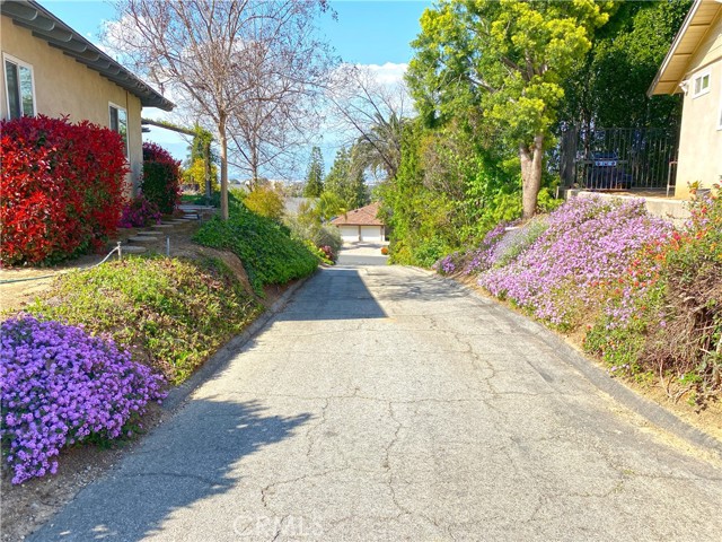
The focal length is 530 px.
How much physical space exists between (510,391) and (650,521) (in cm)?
238

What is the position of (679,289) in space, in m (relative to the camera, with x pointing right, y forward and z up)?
(3.00, 5.01, -0.18)

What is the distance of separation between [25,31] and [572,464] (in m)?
10.3

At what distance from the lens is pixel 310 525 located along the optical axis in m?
3.28

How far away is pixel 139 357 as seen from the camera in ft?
17.8

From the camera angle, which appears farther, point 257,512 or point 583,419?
point 583,419

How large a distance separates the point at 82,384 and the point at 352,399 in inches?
96.7

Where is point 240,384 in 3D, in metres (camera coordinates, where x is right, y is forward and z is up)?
(-1.33, 5.88, -1.25)

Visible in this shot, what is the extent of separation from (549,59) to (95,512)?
12.7m

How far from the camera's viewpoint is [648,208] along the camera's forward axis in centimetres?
891

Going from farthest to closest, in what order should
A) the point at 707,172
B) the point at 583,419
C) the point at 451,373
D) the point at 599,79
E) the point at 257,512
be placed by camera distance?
the point at 599,79 → the point at 707,172 → the point at 451,373 → the point at 583,419 → the point at 257,512

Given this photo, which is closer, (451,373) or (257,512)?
(257,512)

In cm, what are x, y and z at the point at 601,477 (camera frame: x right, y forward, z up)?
(176, 389, -150)

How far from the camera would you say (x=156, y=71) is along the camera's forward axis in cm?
1109

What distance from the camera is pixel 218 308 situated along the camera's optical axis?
24.2ft

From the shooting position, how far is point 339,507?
11.4ft

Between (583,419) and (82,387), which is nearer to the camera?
(82,387)

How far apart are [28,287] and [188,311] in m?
1.93

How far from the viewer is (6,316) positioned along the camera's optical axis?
5.13m

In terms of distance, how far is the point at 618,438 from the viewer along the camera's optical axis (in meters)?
4.55

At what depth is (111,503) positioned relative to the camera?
139 inches

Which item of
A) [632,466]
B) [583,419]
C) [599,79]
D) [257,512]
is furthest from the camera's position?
[599,79]

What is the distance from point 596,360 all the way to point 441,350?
1.91 m
